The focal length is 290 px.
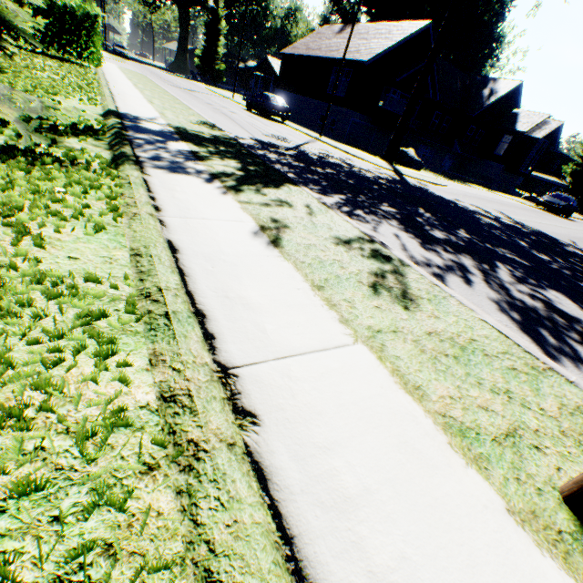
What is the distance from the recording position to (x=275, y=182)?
597cm

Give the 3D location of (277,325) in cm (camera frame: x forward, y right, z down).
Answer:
(223, -11, 26)

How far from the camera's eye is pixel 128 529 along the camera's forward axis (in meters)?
1.12

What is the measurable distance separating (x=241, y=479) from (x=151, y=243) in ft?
7.11

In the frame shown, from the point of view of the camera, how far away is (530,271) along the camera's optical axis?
620 cm

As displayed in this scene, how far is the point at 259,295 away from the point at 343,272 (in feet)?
4.05

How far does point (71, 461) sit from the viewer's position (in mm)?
1251

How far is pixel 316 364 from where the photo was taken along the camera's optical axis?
2.00 m

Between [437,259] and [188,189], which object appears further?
[437,259]

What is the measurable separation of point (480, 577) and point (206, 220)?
3530mm

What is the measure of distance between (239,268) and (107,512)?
197 cm

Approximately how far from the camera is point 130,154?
15.6 feet

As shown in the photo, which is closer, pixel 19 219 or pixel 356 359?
pixel 356 359

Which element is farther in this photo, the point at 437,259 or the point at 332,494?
the point at 437,259

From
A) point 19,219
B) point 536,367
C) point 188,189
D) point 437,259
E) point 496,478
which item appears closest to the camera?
point 496,478

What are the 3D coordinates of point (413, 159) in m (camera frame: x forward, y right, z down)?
(21.19, 8.84, -9.57)

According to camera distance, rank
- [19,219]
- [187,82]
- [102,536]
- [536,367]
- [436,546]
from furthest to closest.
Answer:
[187,82] > [536,367] > [19,219] > [436,546] > [102,536]

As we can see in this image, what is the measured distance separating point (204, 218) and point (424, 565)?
3458 mm

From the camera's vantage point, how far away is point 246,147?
28.1 ft

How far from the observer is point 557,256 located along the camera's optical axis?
8.61 meters

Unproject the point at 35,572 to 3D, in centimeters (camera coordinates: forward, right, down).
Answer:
(97, -86, 94)

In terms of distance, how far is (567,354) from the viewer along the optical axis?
11.4 ft

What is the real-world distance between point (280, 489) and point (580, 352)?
4.31 meters
